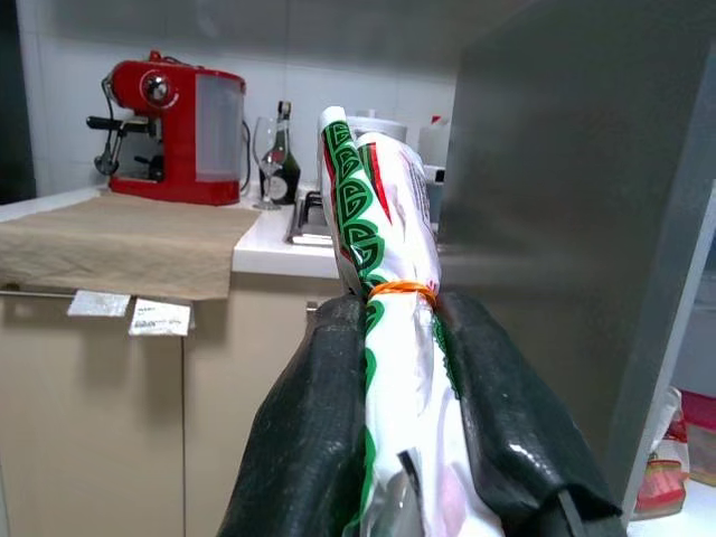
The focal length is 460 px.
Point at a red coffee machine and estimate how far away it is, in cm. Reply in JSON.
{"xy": [172, 139], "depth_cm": 89.3}
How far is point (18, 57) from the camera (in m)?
0.958
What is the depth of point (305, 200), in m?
0.952
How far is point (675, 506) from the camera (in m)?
0.396
